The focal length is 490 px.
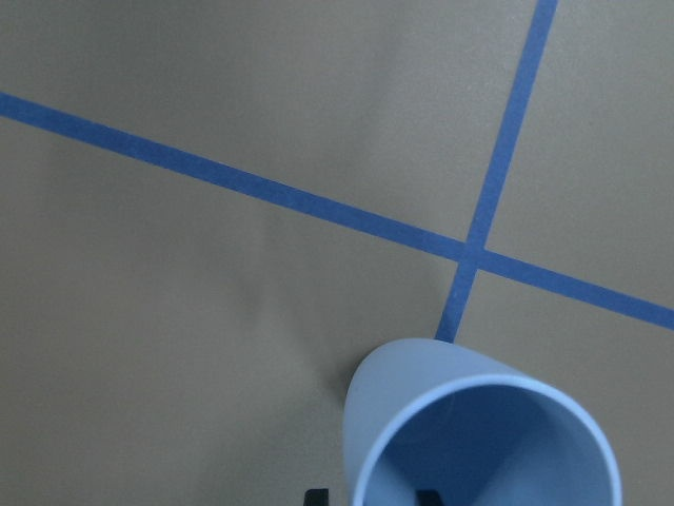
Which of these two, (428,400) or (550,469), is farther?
(550,469)

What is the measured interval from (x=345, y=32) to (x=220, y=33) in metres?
0.057

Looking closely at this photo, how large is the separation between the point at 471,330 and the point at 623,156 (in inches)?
4.57

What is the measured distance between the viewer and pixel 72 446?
0.227m

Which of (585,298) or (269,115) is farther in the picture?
(585,298)

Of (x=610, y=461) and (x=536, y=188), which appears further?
(x=536, y=188)

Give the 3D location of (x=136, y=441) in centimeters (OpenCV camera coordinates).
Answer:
(-9.4, 8.7, 23.0)

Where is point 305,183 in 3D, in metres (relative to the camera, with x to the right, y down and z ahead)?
(-0.015, -0.034, 0.230)

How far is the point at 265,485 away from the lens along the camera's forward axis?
0.779 ft

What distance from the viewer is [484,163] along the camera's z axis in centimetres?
23.8

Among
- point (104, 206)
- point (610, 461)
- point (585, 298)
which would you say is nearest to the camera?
point (610, 461)

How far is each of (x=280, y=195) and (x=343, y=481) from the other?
143 millimetres

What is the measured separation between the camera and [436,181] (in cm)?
23.6

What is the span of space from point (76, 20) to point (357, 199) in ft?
0.485

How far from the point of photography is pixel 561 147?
0.241 m

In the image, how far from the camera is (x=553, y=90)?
23.9 centimetres

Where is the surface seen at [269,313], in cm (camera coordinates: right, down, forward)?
(-3.2, 2.7, 23.2)

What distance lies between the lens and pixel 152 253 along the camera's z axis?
0.225 meters

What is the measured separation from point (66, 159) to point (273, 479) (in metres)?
0.177

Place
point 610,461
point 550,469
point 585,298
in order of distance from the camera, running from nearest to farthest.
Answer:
1. point 610,461
2. point 550,469
3. point 585,298

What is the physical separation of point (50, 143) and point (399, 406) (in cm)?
18.9

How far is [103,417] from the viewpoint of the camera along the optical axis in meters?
0.228

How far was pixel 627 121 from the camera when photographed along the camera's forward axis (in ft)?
0.800
